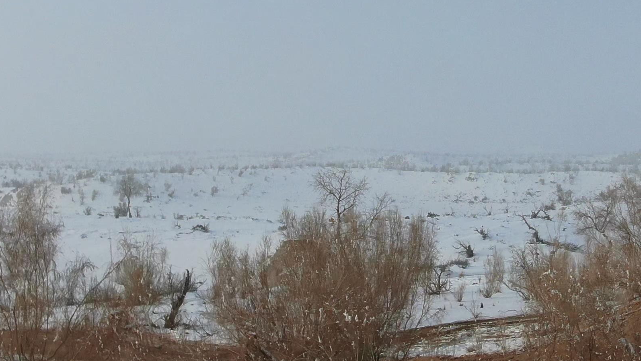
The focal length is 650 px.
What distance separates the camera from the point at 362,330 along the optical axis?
25.3 ft

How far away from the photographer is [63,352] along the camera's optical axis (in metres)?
8.06

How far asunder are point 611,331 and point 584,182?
153ft

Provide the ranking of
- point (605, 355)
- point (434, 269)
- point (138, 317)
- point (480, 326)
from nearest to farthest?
point (605, 355)
point (138, 317)
point (480, 326)
point (434, 269)

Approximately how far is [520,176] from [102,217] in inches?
1352

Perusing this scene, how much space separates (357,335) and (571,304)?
252 centimetres

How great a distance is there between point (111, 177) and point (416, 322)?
48198mm

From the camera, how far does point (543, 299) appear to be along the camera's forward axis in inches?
260

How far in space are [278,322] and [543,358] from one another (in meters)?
2.74

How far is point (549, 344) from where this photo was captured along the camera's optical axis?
20.8ft

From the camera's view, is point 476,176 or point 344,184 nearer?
point 344,184

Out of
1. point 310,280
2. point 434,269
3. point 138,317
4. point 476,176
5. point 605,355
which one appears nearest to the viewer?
point 605,355

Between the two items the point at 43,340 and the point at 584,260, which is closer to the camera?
the point at 43,340

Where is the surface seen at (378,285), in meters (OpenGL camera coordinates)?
(0.78, -1.32, -8.29)

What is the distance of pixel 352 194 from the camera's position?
1054cm

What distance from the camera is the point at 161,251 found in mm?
21019

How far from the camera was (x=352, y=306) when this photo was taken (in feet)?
24.6

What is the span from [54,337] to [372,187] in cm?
3846

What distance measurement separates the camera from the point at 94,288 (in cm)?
957

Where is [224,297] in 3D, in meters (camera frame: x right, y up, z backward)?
(-1.04, -1.32, -7.78)

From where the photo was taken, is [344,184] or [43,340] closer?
[43,340]

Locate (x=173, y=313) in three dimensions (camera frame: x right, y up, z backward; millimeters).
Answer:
(-2660, -2494, -13076)

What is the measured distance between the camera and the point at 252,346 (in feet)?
22.6
